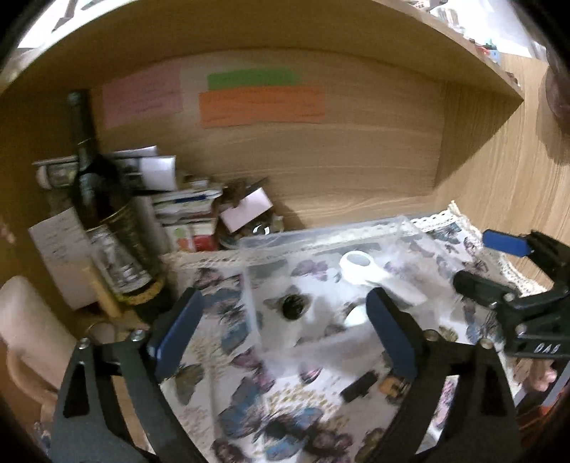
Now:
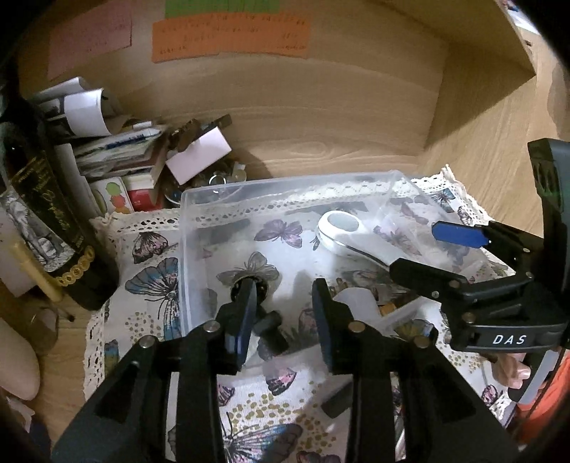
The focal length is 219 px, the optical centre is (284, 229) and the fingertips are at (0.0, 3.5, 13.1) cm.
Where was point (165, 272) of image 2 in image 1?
[222, 298]
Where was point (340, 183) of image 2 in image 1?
[358, 228]
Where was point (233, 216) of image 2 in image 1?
[274, 257]
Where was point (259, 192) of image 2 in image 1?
[294, 238]
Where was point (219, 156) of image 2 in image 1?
[263, 211]
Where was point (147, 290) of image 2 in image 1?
[207, 311]
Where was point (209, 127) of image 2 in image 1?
[253, 187]
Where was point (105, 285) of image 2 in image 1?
[165, 306]
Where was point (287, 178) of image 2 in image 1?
[315, 228]
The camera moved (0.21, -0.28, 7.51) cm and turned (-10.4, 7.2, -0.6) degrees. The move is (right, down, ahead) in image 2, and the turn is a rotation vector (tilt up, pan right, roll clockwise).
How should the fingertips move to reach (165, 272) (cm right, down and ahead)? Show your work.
Same point in image 1: (222, 298)
Lens distortion: too large to triangulate
Depth by eye: about 19.0 cm
Right of the camera: about -11.8 cm
Down from the camera: about 4.2 cm
From the fingertips = (right, down, depth) - fingertips = (-11.8, 4.2, 19.0) - (0.0, 3.5, 13.1) = (-11.8, 0.7, 5.9) cm
Between the fingers? no
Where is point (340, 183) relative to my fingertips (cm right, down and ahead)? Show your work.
Same point in image 1: (358, 228)
Lens distortion: too large to triangulate
Depth by eye: about 23.6 cm
Right of the camera: about 6.2 cm
Down from the camera: about -5.2 cm
From the fingertips = (right, down, depth) - fingertips = (6.2, -5.2, 23.6) - (0.0, 3.5, 13.1) = (6.2, -8.7, 10.5) cm
Between the fingers? no
